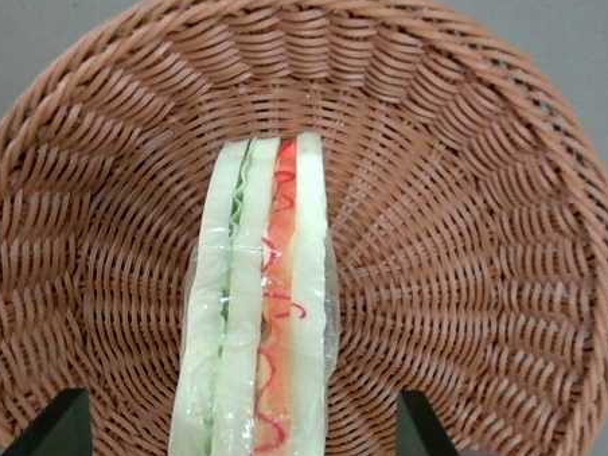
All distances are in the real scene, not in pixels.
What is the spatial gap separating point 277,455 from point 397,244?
132 millimetres

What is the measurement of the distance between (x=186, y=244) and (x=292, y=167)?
7.6cm

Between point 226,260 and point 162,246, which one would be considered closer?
point 226,260

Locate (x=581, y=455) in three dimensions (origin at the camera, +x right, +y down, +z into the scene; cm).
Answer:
(12.3, 10.1, 23.4)

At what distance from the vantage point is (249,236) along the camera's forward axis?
20.2cm

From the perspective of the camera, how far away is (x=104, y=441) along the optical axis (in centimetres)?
26.4

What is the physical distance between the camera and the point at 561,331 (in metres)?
0.241

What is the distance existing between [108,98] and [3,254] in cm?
8.4

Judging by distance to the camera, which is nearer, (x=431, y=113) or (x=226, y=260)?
(x=226, y=260)

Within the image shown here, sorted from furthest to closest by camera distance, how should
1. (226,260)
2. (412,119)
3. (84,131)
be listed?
(412,119)
(84,131)
(226,260)

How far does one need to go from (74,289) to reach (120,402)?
0.215ft

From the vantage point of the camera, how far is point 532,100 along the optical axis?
0.211 m

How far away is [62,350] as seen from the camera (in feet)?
0.848

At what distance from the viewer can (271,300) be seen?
0.612 feet

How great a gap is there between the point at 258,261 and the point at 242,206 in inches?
1.10

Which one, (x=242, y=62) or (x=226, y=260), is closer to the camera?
(x=226, y=260)

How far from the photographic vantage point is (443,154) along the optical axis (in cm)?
25.6

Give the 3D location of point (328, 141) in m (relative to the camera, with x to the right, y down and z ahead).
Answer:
(0.012, -0.041, 0.252)

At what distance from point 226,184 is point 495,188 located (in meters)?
0.129

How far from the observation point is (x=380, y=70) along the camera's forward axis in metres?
0.233

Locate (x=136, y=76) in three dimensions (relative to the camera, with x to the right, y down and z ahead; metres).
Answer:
(-0.072, -0.065, 0.221)

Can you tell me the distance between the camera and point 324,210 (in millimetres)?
211

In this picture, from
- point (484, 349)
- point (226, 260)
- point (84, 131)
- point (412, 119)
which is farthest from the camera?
point (484, 349)
